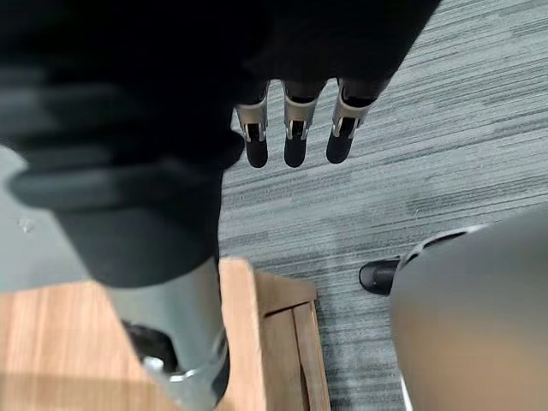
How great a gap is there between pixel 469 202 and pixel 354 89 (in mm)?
655

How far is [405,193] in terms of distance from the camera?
0.64 metres

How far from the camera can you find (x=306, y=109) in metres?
0.14

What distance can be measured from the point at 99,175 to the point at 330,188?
26.73 inches

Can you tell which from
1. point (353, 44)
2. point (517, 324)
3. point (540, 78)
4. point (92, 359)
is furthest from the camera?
point (540, 78)

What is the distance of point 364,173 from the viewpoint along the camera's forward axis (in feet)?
2.22

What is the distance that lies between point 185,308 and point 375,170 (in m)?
0.69

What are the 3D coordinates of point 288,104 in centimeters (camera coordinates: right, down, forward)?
(1.1, -5.8, 13.5)

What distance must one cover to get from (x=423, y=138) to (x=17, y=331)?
82.3 cm

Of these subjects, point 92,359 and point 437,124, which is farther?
point 437,124

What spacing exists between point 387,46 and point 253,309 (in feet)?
0.60

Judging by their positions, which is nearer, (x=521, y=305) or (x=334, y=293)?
(x=521, y=305)

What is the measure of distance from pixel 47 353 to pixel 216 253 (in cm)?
28.3

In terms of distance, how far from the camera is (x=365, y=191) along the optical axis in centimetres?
66.6

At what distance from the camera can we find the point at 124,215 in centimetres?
4.8

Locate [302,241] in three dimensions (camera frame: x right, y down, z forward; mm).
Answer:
(94, 70, 684)

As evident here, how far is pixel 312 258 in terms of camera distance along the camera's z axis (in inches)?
26.32

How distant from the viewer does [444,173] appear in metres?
0.63

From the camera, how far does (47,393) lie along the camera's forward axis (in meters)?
0.23

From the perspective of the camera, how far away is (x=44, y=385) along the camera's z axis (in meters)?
0.23

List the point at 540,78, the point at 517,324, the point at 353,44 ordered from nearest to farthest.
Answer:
the point at 353,44, the point at 517,324, the point at 540,78

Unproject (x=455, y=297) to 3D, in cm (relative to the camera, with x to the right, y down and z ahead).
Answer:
(8.3, 3.6, 11.4)

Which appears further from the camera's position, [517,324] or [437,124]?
[437,124]
